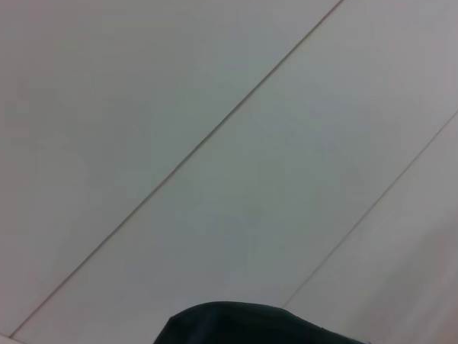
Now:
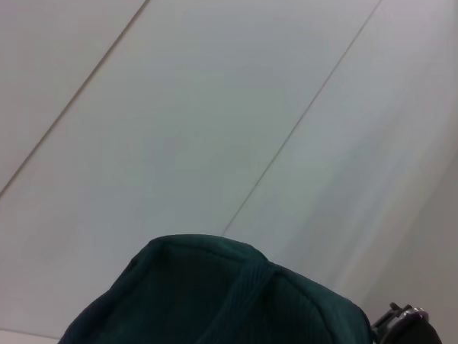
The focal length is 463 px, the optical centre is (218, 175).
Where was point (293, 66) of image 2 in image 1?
[370, 158]
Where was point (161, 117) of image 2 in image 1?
[244, 191]
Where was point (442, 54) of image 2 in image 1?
out of view
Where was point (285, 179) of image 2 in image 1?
[349, 263]
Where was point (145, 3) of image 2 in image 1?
[249, 95]
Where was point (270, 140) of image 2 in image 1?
[340, 224]
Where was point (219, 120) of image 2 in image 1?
[295, 200]
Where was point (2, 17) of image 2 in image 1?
[135, 100]
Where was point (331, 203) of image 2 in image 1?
[393, 293]
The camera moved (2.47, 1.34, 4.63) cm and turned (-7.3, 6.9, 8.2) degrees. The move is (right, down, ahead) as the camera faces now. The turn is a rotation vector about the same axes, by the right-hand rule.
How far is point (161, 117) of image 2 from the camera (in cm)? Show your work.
In image 1: (244, 191)
Lens distortion: small
With the camera's turn undone = (244, 191) rotated by (7.3, -6.9, -8.2) degrees = (186, 132)
Shift in x = 186 − 161 = 25 px
Pixels from centre = 186 − 218 = -32 px
Depth = (focal length × move right − pixels from centre × move ahead) ÷ shift = (463 × 2.47 − (-32) × 4.63) ÷ 25 = (1143.61 − (-148.16)) ÷ 25 = 1291.77 ÷ 25 = 51.7 cm
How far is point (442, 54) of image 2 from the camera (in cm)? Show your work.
In image 1: out of view, so can't triangulate
Depth by eye ≈ 112.8 cm
